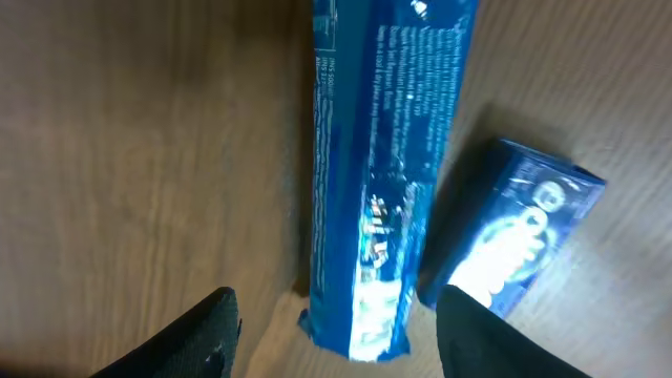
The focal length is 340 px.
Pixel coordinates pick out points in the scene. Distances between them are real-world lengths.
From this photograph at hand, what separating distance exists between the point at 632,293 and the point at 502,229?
9.6 cm

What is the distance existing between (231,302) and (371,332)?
0.06 metres

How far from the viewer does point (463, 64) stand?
0.321 ft

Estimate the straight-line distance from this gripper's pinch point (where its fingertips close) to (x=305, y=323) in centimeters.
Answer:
6.8

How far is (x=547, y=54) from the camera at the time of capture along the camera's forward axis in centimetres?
12.2

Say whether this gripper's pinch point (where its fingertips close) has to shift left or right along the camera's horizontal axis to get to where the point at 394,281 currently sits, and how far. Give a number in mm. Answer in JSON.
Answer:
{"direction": "right", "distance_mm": 22}

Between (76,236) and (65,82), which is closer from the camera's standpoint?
(65,82)

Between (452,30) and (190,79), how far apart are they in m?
0.10

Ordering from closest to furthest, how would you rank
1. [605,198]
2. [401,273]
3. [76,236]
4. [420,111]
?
[420,111]
[401,273]
[605,198]
[76,236]

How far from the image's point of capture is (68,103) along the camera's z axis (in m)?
0.14

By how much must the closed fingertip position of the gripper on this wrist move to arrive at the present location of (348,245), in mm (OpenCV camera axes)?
(5, -15, 22)

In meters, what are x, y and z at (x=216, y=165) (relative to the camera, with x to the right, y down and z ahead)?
(-0.051, -0.010, 0.150)

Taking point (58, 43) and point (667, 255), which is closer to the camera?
point (58, 43)

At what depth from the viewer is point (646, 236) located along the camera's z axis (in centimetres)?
15.1

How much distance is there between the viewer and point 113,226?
6.61 inches

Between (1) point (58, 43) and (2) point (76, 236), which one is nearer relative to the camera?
(1) point (58, 43)

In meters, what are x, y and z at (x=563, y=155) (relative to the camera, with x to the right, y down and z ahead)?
(0.094, -0.013, 0.137)

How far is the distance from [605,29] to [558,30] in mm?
16

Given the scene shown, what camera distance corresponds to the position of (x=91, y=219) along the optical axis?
0.17m

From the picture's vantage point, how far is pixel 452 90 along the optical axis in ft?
0.32

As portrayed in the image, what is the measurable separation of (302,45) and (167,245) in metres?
0.12

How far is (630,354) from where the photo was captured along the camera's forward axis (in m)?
0.18

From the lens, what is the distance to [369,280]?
120 mm

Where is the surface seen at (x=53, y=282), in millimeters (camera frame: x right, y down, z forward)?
(-156, 53, 187)

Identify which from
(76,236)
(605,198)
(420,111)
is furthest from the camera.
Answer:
(76,236)

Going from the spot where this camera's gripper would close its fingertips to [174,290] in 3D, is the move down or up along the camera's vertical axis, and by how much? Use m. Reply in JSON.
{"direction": "down", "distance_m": 0.021}

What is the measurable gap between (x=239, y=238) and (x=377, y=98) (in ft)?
0.34
